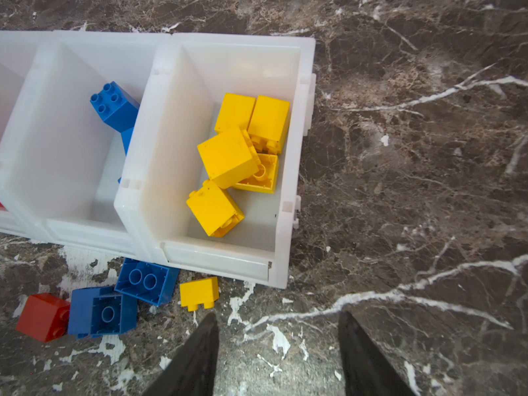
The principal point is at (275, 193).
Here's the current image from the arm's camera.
Give the vector from the gripper fingertips to the marble in cm, in the camera frame with x right, y up, z backward. (15.4, 1.4, -10.9)
